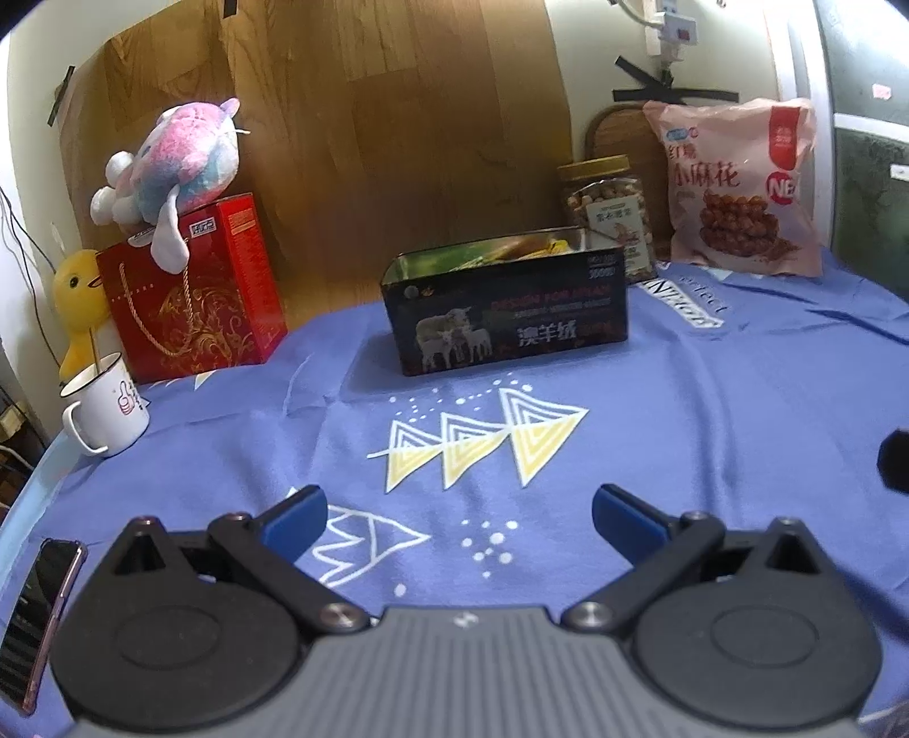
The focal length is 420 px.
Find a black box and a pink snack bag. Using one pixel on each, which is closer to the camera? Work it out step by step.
Black box: pixel (532, 293), depth ≈ 32.5 cm
Pink snack bag: pixel (737, 213), depth ≈ 39.7 cm
Comparison: 32.5 < 39.7
Closer to the camera: black box
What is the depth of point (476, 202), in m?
0.497
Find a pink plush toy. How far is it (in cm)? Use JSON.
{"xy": [187, 160], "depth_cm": 30.6}
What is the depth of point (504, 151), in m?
0.461
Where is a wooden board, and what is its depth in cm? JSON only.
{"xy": [402, 124], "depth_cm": 43.2}
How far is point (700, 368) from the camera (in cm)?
27.2
